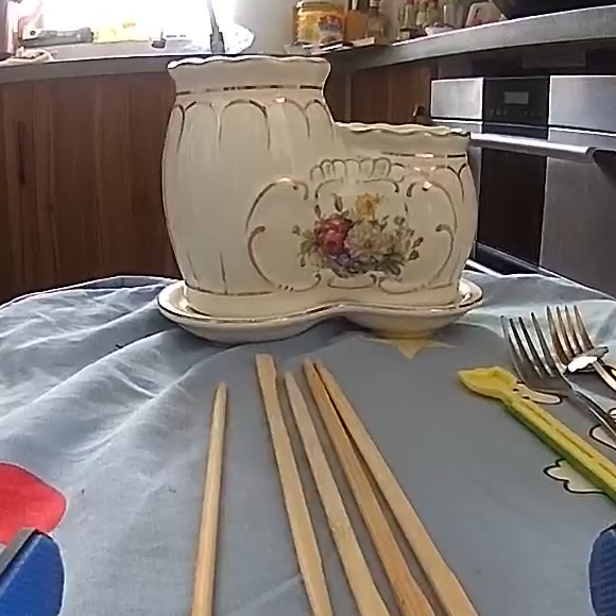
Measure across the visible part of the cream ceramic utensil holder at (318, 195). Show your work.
Real size ~ 16.6 cm
Edges: (163, 201), (476, 188)
Apparent size = sqrt((476 - 163)**2 + (201 - 188)**2) = 313 px
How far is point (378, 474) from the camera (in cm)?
22.3
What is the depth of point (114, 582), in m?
0.17
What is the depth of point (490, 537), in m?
0.19
